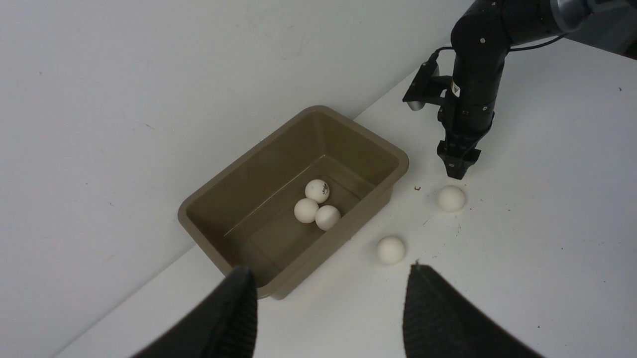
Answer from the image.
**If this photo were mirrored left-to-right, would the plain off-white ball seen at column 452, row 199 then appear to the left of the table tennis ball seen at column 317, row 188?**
yes

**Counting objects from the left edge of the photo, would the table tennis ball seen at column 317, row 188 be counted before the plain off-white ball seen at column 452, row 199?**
yes

